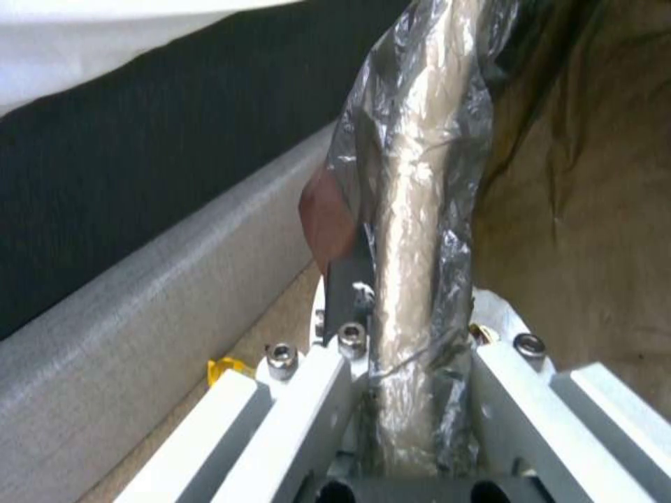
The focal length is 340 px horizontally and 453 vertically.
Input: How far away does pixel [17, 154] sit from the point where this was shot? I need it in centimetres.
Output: 22.2 cm.
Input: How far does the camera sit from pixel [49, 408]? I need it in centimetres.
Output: 29.0 cm.
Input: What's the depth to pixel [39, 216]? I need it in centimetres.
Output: 24.9 cm.
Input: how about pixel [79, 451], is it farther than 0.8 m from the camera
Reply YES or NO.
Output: NO.
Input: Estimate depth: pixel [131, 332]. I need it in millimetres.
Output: 316 mm.
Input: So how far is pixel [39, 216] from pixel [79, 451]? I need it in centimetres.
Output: 19.5 cm.
